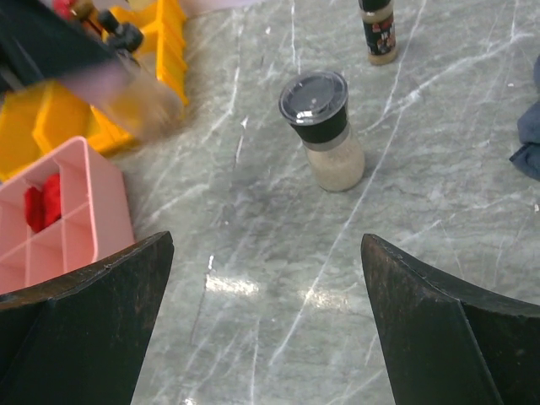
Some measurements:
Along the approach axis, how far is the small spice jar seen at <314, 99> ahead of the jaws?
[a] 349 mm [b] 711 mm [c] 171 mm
c

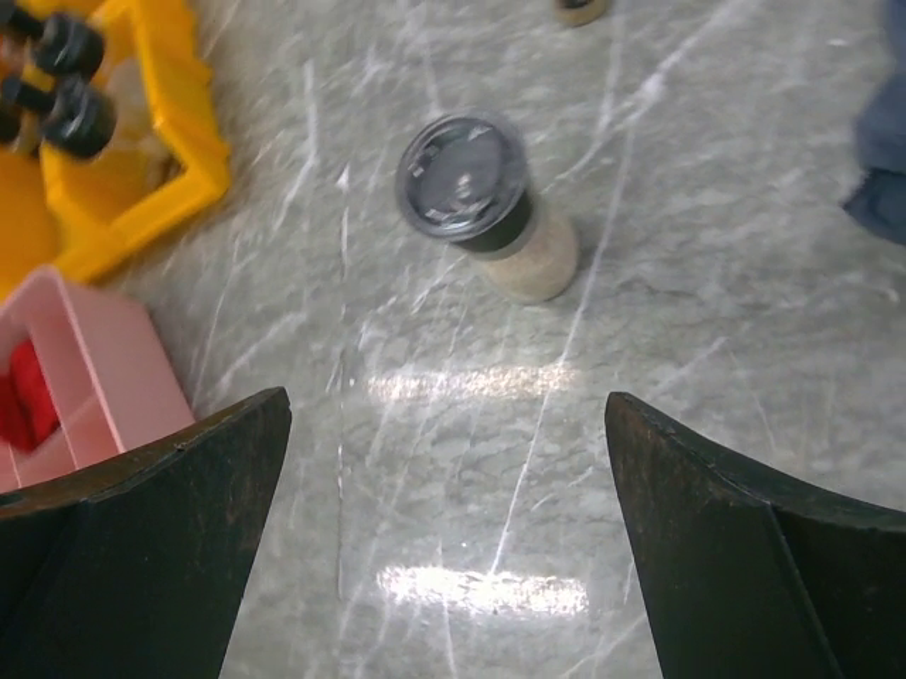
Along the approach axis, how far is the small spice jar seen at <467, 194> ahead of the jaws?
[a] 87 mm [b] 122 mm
b

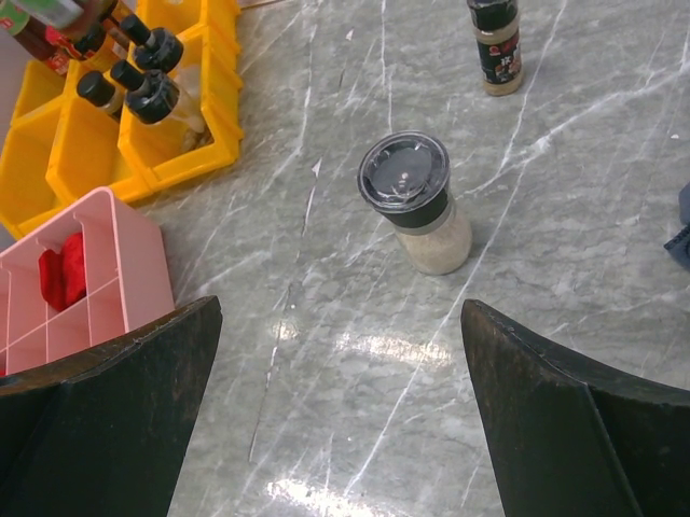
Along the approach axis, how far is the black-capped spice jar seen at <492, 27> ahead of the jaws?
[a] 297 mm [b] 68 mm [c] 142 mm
a

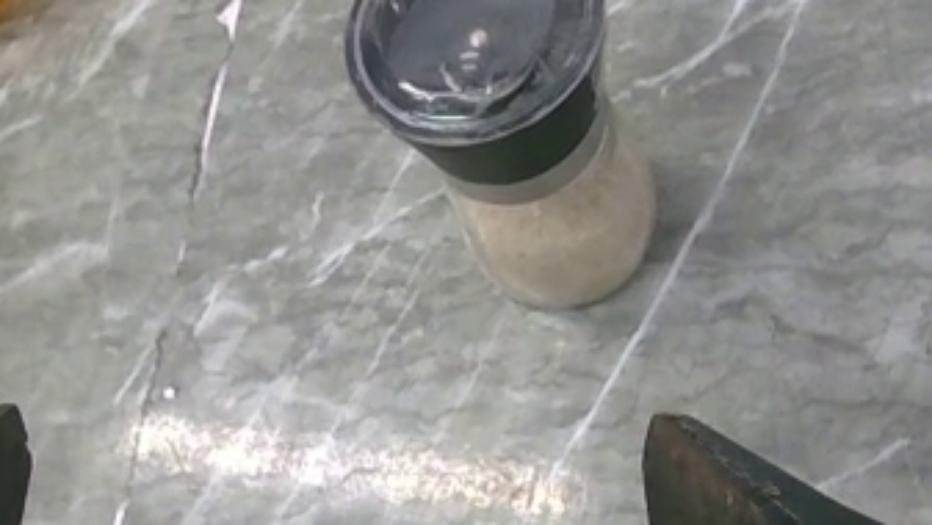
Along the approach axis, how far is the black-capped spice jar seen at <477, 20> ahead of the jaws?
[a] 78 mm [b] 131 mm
b

